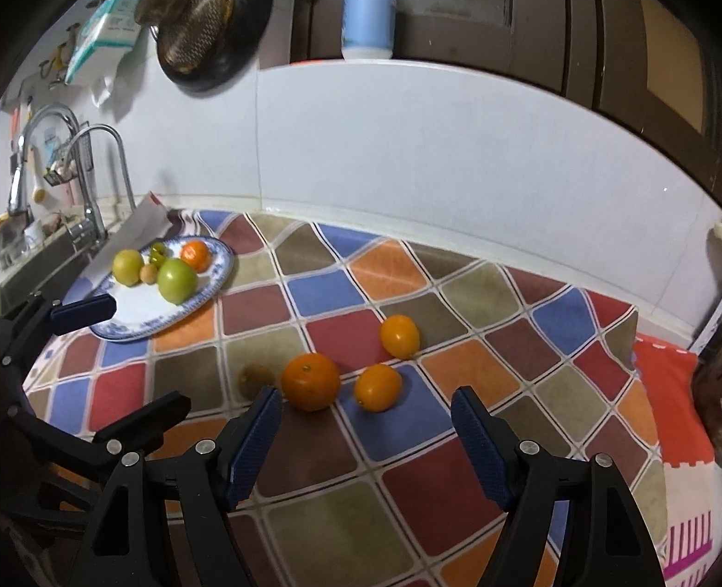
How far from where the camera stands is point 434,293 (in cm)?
30.6

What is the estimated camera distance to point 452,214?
0.979 ft

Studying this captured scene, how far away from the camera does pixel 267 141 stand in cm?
31.8

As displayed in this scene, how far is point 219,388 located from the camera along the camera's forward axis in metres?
0.196

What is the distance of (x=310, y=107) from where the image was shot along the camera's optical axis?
0.277 m

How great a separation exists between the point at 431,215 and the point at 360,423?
0.232 meters

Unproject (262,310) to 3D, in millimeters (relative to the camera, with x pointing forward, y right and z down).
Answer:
(273, -98, 16)

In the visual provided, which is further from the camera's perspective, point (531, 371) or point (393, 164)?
point (393, 164)

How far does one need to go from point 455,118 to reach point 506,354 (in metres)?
0.239

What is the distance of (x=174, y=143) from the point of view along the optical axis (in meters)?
0.359

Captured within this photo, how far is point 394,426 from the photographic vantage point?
184 millimetres

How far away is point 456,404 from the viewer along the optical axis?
0.105 metres

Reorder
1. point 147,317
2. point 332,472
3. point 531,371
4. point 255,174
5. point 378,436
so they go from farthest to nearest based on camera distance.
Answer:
1. point 255,174
2. point 147,317
3. point 531,371
4. point 378,436
5. point 332,472

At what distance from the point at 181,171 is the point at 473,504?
0.578m

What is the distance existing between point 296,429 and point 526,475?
0.157m

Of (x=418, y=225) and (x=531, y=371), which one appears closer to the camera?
(x=531, y=371)

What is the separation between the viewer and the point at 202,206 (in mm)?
401

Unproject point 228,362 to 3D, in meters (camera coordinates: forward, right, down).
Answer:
(0.218, -0.113, 0.057)

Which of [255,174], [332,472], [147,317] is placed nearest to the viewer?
[332,472]

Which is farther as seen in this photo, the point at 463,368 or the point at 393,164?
the point at 393,164

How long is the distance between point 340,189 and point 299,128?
95mm

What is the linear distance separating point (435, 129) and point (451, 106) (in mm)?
31

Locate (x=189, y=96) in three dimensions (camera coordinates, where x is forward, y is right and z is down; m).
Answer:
(0.301, -0.263, -0.308)
